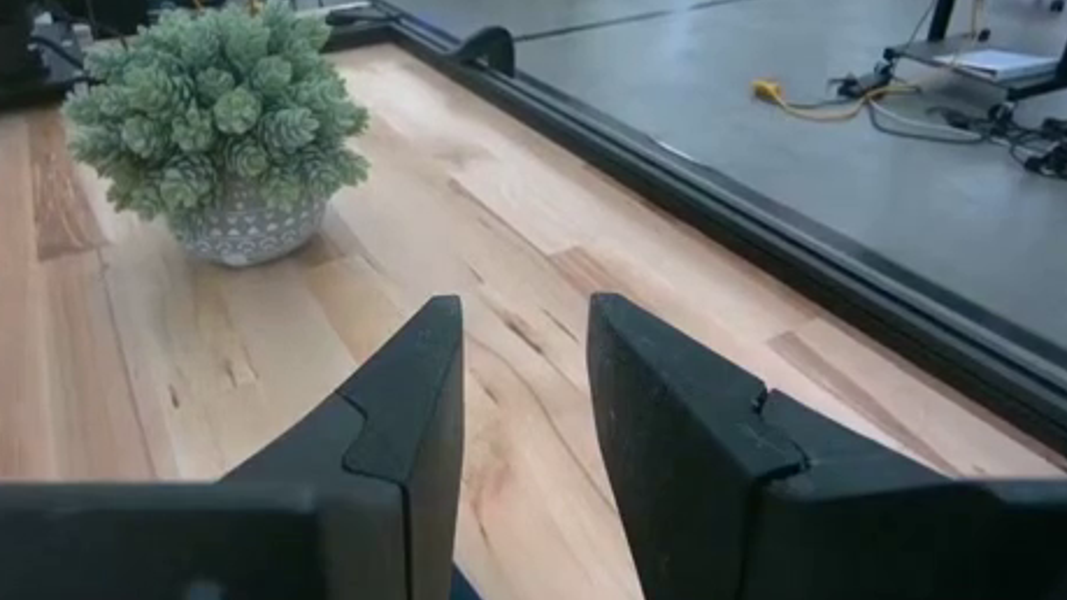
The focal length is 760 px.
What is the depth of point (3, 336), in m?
0.38
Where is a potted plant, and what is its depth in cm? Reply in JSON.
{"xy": [215, 117], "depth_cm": 35.3}
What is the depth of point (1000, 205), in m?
2.12
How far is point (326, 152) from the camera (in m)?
0.39
